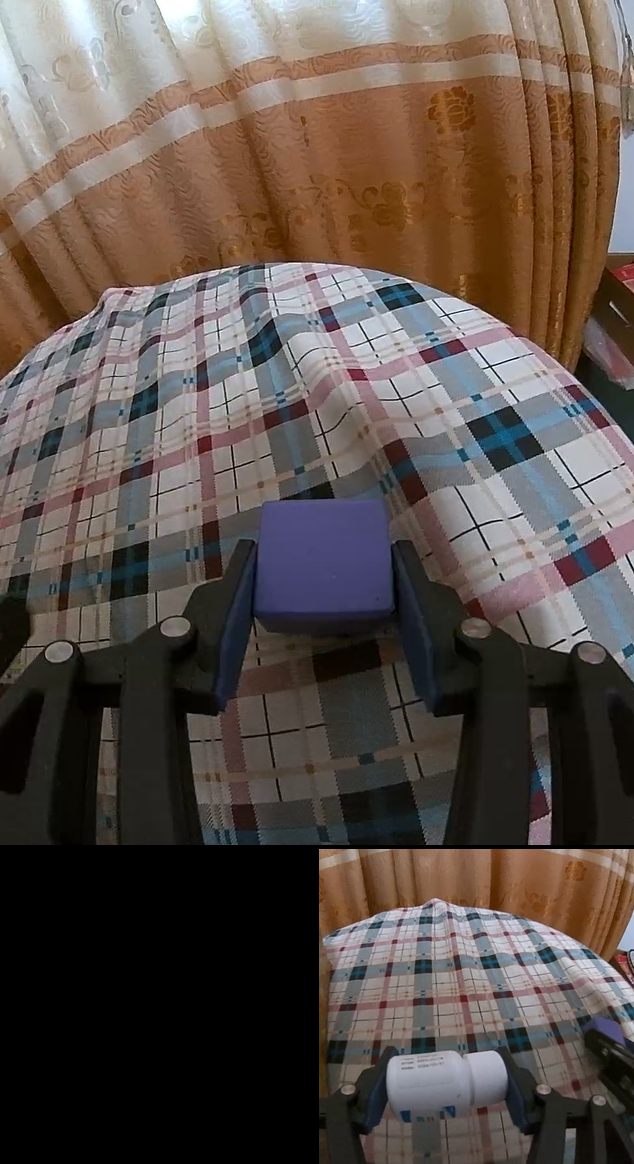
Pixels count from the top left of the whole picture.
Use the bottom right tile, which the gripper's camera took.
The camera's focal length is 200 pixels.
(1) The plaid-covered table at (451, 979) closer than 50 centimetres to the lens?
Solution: Yes
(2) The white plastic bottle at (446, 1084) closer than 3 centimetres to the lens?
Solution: No
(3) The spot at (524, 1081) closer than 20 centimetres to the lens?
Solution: Yes
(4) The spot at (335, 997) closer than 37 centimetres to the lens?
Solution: Yes
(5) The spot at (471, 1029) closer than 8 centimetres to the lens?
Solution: No
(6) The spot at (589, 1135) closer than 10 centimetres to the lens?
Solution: Yes
